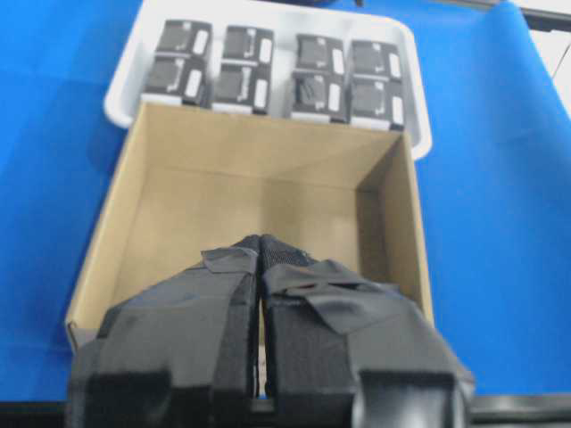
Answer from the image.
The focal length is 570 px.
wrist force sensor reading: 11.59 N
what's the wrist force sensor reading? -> 11.59 N
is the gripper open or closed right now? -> it looks closed, with the two fingers pressed together.
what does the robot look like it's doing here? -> it seems to be moving small dark packages between the white tray and the cardboard box.
How far back is the spot at pixel (342, 26) relative to the spot at pixel (169, 69), as seen by the camera? A rough figure will do. -> 12 centimetres
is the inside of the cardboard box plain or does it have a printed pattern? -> it's plain brown with no printed pattern.
What's the range from the camera to the cardboard box at (177, 205)? A rough figure will do. -> 47 centimetres
what depth is the spot at pixel (302, 180) at
A rough figure will do. -> 50 centimetres
What's the depth to the spot at pixel (383, 249)? A rough figure will do. -> 47 centimetres
